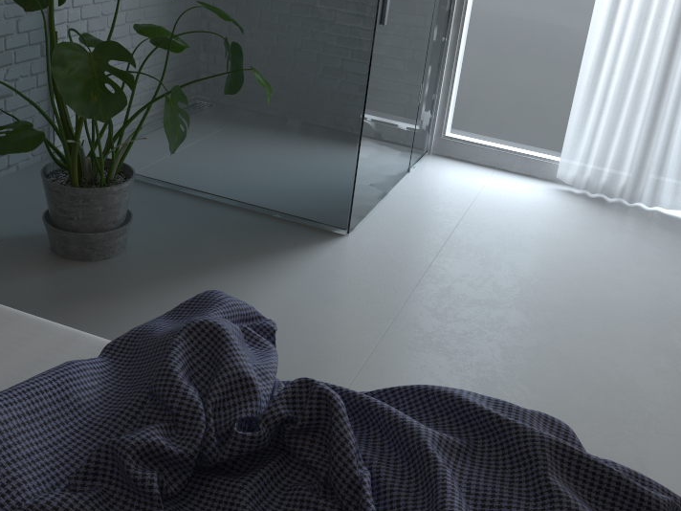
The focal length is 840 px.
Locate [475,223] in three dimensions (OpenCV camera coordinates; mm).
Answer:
(577, -137, 3588)

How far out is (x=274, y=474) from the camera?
1.27 meters

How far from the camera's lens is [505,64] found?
4096 mm

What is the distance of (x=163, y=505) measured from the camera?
3.97 ft

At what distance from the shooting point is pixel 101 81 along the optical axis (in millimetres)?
2287

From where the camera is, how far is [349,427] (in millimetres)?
1240

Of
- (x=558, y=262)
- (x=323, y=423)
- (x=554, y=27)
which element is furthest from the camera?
(x=554, y=27)

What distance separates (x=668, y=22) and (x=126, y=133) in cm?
242

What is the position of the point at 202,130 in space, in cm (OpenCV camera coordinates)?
(-56, -50, 339)

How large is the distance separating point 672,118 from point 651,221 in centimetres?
48

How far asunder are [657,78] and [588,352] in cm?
165

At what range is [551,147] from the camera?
4.18 metres

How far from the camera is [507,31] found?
4030 millimetres

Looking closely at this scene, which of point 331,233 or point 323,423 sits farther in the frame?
point 331,233

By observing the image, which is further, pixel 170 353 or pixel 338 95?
pixel 338 95

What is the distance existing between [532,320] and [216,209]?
133 cm

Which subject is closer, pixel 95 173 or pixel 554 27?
pixel 95 173

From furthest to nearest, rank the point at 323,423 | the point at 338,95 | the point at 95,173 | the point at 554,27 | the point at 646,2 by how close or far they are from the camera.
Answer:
the point at 554,27
the point at 646,2
the point at 338,95
the point at 95,173
the point at 323,423

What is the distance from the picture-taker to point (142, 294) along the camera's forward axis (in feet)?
9.03

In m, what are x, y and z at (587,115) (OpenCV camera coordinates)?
(1.16, -0.66, 3.90)

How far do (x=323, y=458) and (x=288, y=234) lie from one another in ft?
6.71

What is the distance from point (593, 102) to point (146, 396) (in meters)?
3.10

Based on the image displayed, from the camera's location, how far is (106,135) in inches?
141
